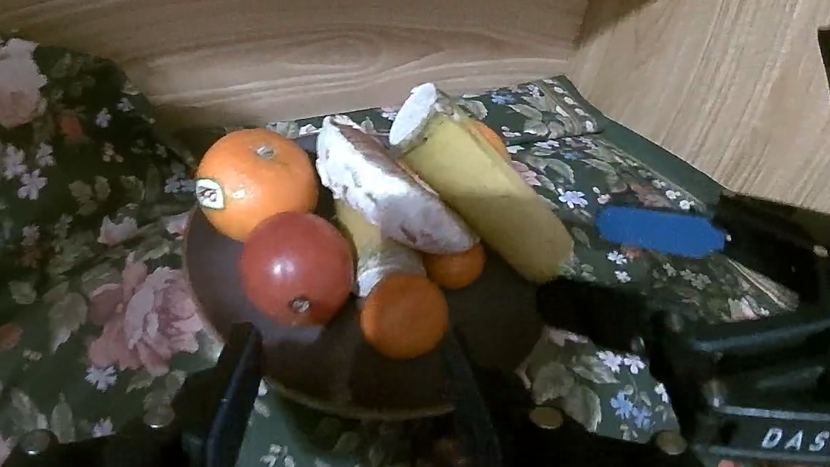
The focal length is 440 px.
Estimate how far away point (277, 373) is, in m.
0.164
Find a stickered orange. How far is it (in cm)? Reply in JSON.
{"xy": [258, 183], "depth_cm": 19.8}
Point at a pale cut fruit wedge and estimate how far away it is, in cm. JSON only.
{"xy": [390, 197], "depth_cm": 18.7}
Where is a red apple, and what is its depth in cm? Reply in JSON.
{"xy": [297, 268], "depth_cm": 17.0}
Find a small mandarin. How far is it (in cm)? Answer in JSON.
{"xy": [404, 316], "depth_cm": 17.4}
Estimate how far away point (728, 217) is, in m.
0.128
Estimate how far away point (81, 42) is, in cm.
22.9
